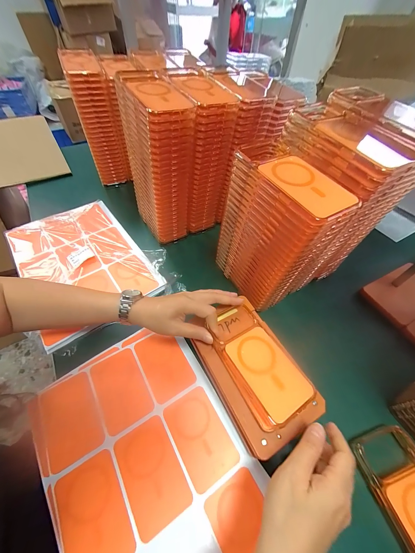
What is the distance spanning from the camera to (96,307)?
1.073 feet

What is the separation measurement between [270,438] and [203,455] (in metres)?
0.108

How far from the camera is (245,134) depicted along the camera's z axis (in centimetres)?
41.8

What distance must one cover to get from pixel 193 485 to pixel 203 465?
0.024 m

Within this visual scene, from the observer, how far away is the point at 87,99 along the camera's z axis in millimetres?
502

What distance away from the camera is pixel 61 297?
0.327 meters

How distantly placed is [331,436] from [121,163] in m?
0.766

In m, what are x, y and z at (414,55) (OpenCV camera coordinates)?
(0.977, -1.043, 1.028)

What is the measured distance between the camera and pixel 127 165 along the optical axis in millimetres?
659

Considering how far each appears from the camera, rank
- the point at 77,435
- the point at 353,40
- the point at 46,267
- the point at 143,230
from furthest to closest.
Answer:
1. the point at 353,40
2. the point at 143,230
3. the point at 46,267
4. the point at 77,435

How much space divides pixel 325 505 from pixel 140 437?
23.1 cm

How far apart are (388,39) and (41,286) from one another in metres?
1.717

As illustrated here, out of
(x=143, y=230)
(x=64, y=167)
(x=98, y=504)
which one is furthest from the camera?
(x=64, y=167)

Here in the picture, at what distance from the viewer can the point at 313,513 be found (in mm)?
188

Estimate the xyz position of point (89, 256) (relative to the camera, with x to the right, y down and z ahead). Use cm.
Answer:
(-26.2, -4.5, 48.1)

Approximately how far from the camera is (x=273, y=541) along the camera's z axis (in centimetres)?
18.4

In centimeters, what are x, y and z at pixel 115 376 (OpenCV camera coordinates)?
(-15.0, 16.2, 35.4)

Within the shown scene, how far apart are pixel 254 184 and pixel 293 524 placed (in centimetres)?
34.9

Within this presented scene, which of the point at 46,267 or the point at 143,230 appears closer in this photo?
the point at 46,267

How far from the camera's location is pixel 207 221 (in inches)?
21.95

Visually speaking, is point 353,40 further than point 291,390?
Yes

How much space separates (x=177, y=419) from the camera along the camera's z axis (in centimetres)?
32.7

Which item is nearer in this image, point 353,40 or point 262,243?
point 262,243
